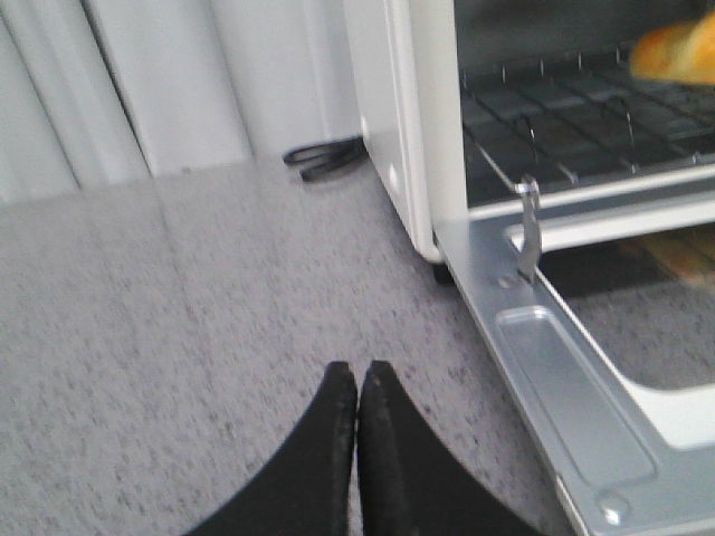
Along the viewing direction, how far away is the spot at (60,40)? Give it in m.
0.512
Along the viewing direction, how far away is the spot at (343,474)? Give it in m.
0.073
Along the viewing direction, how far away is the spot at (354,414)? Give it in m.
0.091
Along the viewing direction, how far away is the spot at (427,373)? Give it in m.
0.232
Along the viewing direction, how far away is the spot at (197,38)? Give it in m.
0.533
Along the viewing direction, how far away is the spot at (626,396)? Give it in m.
0.155
